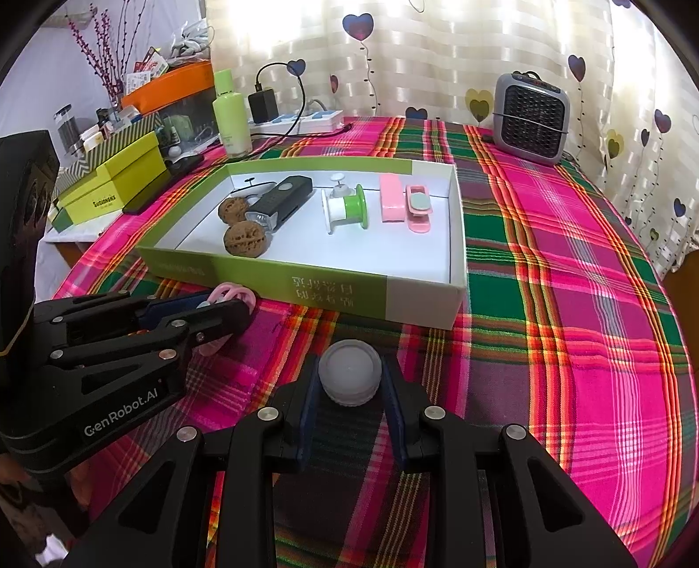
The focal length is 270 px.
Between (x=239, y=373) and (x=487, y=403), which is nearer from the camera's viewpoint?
(x=487, y=403)

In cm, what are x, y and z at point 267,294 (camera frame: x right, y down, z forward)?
(-5.1, 0.6, 16.3)

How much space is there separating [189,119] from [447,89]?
22.67 inches

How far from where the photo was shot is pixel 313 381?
9.8 cm

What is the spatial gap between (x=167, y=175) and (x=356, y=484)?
1.611 feet

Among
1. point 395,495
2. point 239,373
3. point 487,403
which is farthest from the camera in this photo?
point 239,373

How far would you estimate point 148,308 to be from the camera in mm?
118

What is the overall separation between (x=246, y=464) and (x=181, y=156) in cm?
68.0

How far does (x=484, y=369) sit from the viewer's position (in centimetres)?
12.4

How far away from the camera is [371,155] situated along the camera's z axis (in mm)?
305

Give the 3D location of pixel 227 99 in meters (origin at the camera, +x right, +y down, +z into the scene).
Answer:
(-0.184, -0.282, 0.311)

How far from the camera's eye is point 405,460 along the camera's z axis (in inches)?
2.48

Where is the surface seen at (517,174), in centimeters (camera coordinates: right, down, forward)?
(21.4, -14.2, 27.8)

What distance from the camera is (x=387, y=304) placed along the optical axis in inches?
5.42

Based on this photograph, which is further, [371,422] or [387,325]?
[387,325]

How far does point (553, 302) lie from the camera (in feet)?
0.478

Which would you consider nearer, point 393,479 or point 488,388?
point 393,479

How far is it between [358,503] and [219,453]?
6.6cm

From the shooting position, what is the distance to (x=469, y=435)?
63 mm

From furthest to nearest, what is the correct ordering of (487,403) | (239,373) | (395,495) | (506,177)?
(506,177) → (239,373) → (487,403) → (395,495)

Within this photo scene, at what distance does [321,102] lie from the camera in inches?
18.47

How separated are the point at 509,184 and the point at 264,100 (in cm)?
44.0

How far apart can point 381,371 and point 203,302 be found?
108 millimetres
